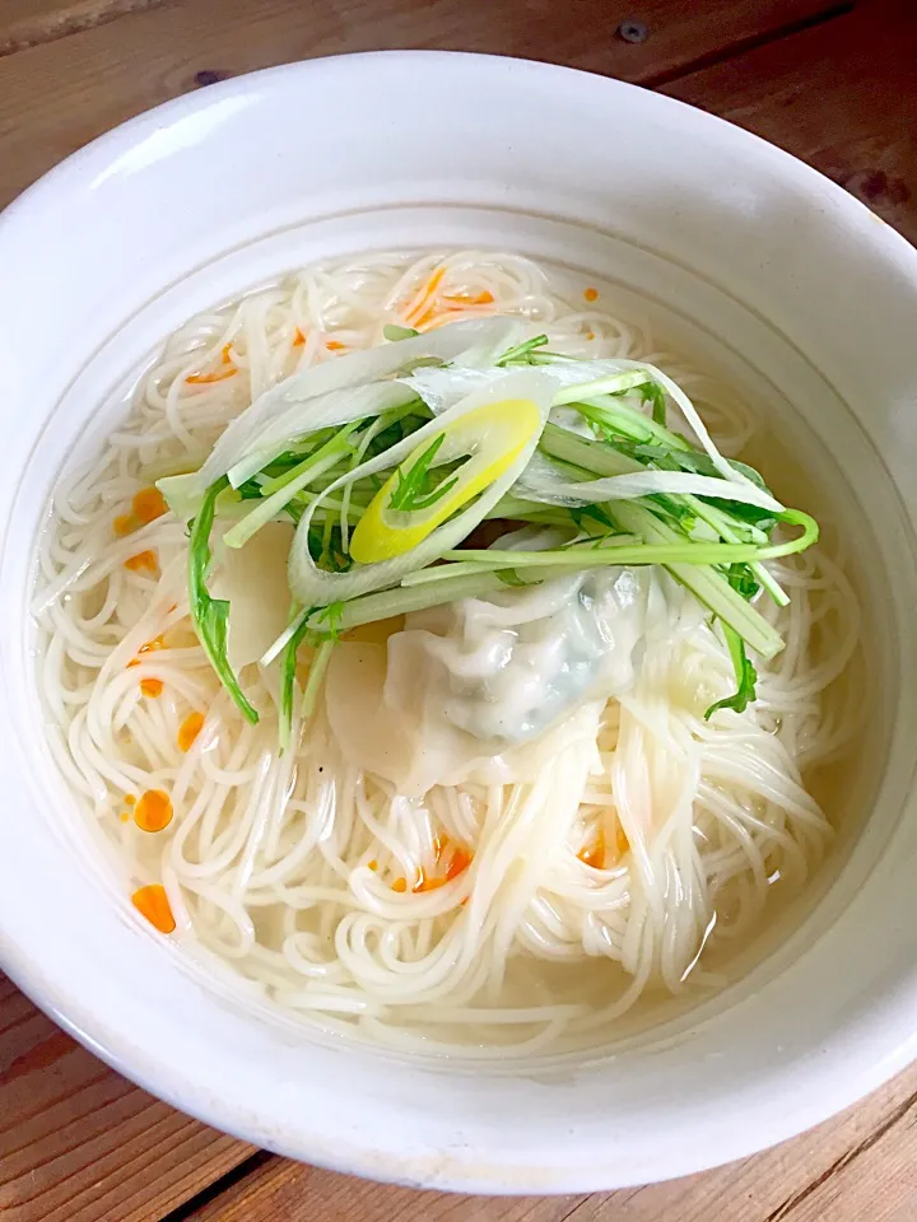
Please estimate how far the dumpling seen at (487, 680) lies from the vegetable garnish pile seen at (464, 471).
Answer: approx. 3 cm
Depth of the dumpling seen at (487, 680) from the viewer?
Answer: approx. 26 cm
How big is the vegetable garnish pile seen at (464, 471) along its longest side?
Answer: approx. 11 cm
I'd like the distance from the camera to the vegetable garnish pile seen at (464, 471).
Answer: approx. 25 cm
